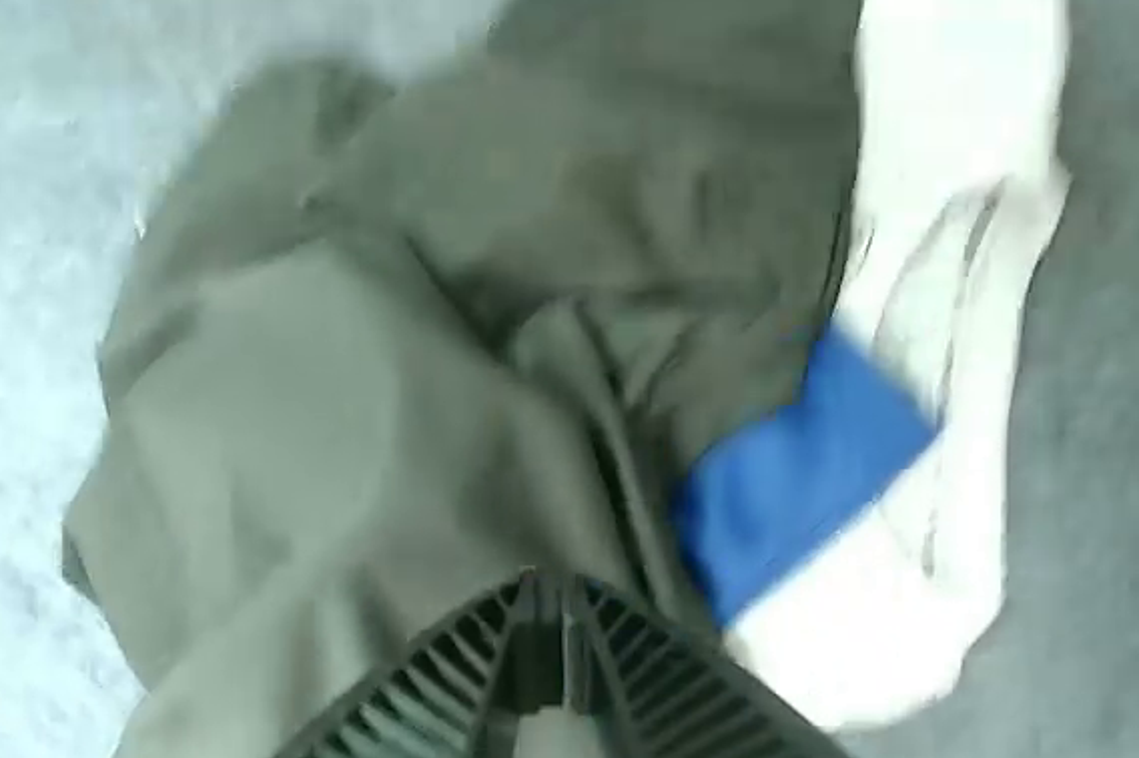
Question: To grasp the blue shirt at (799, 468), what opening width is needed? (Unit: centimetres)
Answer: 4.0 centimetres.

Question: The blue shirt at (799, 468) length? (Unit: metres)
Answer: 0.078 metres.

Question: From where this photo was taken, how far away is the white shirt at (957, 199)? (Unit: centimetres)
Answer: 25.4 centimetres.

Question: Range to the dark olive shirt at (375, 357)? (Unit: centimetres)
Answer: 23.3 centimetres.

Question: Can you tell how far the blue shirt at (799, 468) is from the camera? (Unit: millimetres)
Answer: 255 millimetres.

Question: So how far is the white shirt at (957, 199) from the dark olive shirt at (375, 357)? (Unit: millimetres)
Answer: 165 millimetres.

